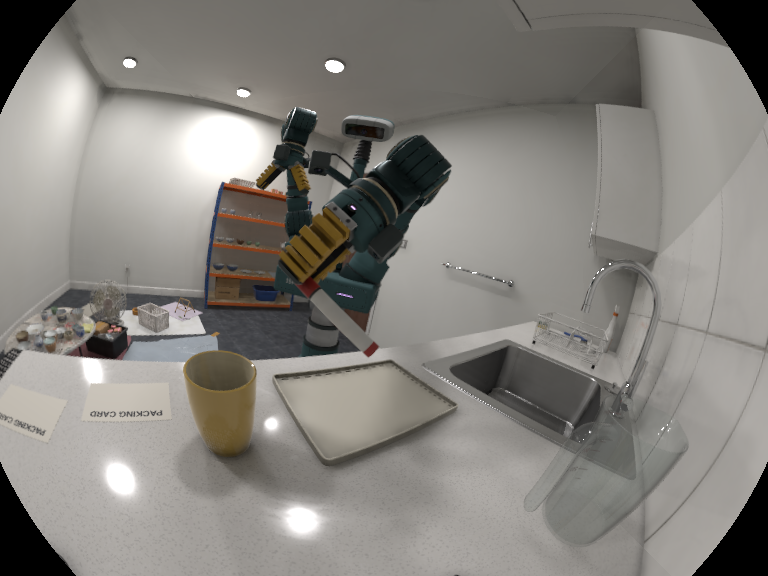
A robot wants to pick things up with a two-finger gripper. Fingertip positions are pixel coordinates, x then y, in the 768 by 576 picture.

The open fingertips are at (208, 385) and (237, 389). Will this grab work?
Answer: No

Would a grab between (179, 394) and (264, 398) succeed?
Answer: Yes

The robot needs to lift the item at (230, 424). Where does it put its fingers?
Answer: [[178, 393], [264, 393]]

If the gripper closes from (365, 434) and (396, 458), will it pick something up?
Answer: No

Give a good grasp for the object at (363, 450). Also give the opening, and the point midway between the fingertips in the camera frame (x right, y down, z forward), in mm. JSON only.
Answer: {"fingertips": [[411, 417], [439, 434]], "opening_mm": 50, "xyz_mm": [59, 196, 322]}

